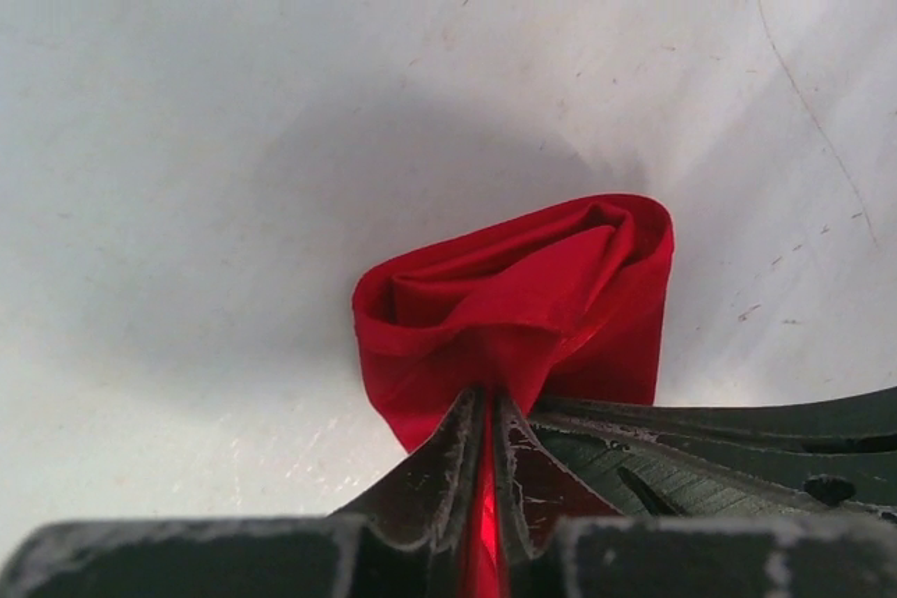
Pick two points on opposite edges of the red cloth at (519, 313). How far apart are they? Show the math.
Physical size ≈ 4.4 cm
Edge pixels: (501, 223), (536, 398)
Size in the image = sqrt((536 - 501)^2 + (398 - 223)^2) = 178 px
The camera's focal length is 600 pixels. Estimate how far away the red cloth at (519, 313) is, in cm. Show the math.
Depth = focal length * physical size / size in the image = 600 * 4.4 / 178 = 14.8 cm
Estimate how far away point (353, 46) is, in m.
0.115
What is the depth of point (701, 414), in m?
0.151
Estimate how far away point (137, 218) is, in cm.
10.9
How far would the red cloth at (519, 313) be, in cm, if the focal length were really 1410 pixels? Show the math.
Depth = focal length * physical size / size in the image = 1410 * 4.4 / 178 = 34.9 cm
